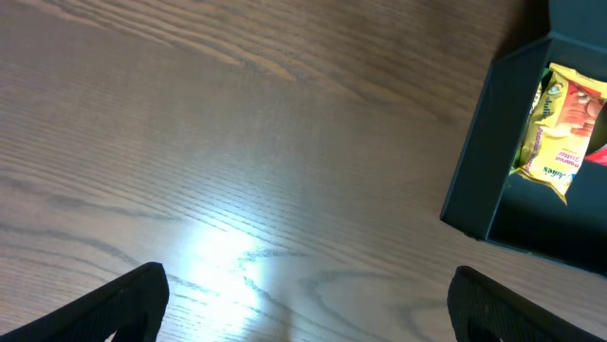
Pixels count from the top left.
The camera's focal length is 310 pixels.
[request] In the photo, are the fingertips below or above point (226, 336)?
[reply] Above
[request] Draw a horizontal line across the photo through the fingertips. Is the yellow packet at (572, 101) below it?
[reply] No
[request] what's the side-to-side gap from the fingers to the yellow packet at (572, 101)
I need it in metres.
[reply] Right by 0.238 metres
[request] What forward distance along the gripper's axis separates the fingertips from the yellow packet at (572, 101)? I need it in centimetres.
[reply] 20.2 centimetres
